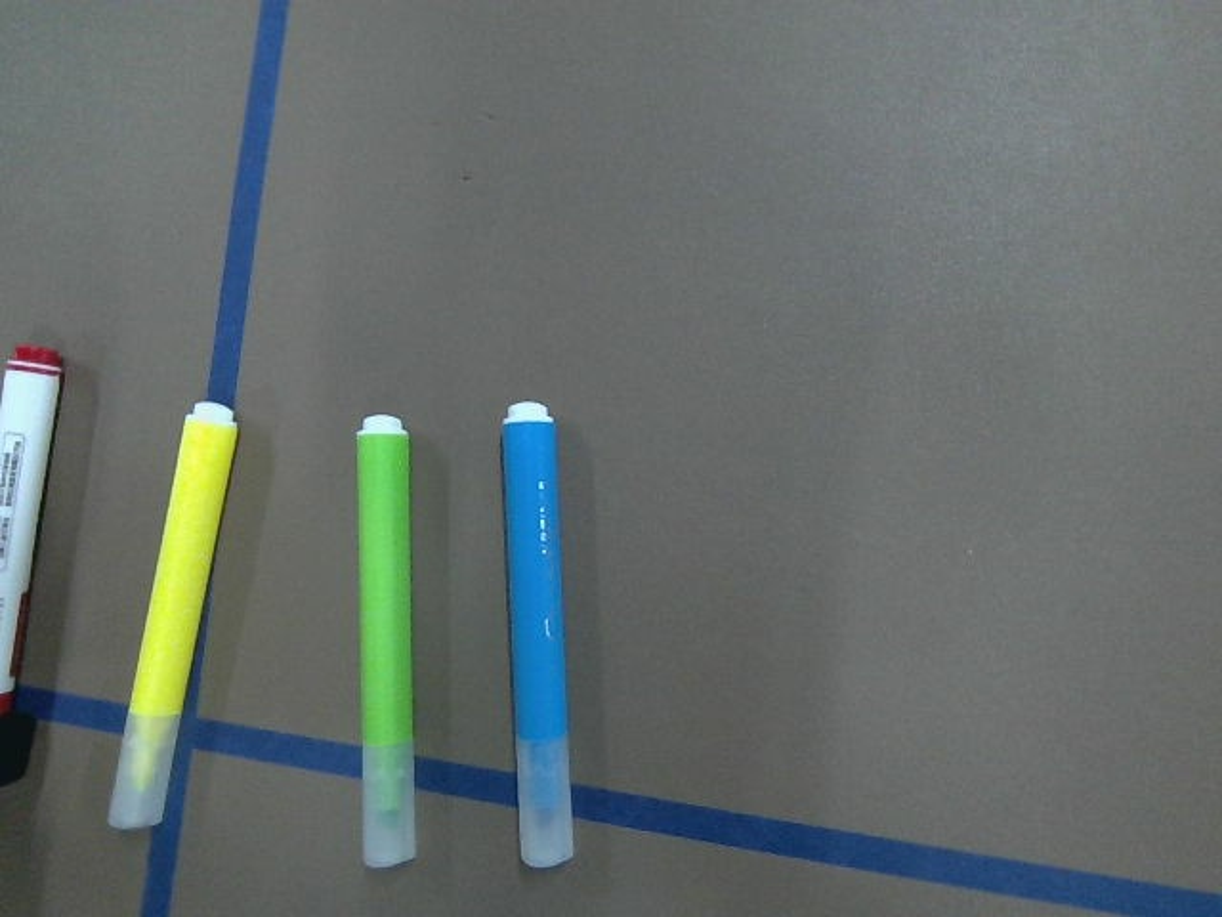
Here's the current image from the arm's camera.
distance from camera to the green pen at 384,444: 0.264 m.
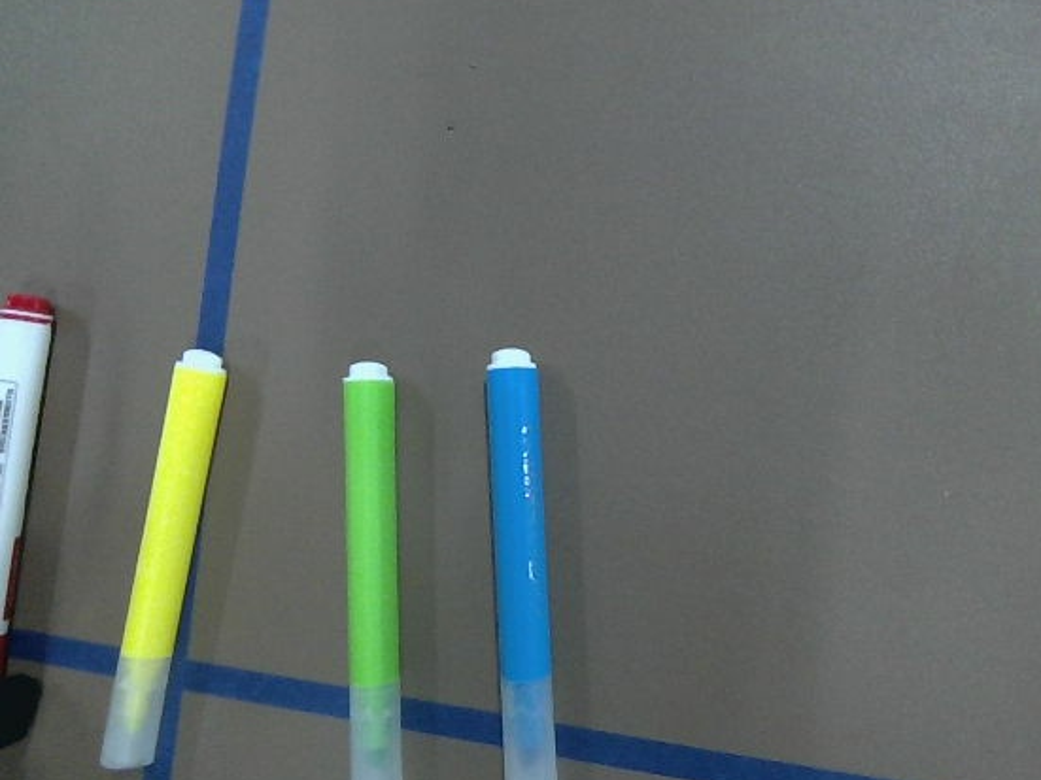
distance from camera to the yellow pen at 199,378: 0.275 m.
